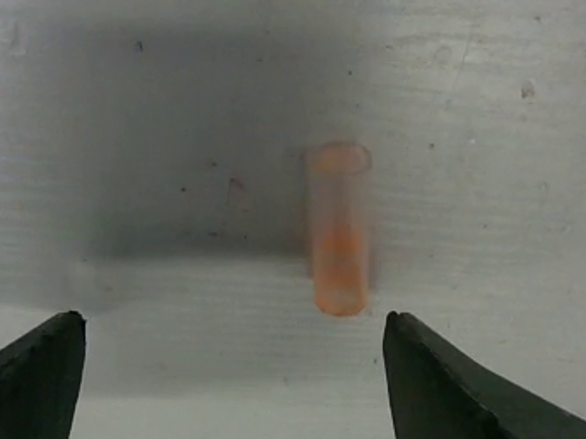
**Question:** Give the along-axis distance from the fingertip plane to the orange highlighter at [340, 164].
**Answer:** 0.8 inches forward.

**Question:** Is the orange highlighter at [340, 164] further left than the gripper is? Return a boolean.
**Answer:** False

